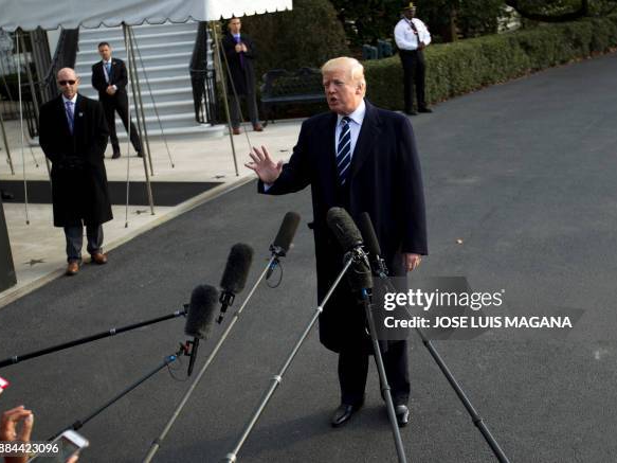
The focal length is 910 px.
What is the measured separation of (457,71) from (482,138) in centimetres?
594

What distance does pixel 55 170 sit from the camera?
960cm

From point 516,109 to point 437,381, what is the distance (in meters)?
12.7

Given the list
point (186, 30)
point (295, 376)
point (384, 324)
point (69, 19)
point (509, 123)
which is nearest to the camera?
point (384, 324)

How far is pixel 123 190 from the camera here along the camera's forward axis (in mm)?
13382

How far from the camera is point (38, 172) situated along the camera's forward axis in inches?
608

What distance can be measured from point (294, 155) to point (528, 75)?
20.0 m

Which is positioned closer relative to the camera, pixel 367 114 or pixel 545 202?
pixel 367 114

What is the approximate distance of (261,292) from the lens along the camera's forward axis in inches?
337

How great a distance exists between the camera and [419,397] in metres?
6.15

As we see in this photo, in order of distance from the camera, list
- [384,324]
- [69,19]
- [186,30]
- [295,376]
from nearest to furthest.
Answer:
[384,324] < [295,376] < [69,19] < [186,30]

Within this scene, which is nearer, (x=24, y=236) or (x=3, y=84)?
(x=24, y=236)

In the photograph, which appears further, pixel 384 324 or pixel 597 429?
pixel 597 429

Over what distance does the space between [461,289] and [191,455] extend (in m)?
2.24

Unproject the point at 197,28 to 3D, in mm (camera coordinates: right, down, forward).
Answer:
(-2561, -4683, 20982)

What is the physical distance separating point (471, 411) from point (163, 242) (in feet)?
23.1

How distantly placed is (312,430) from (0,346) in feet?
10.7

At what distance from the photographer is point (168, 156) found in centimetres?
1590

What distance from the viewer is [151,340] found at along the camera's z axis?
298 inches

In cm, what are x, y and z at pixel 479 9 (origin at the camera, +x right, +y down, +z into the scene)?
(477, -619, 2530)

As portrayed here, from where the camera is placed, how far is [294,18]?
870 inches

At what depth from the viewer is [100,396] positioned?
6617mm

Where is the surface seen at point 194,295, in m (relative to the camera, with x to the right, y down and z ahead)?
(-0.51, 0.28, 4.03)
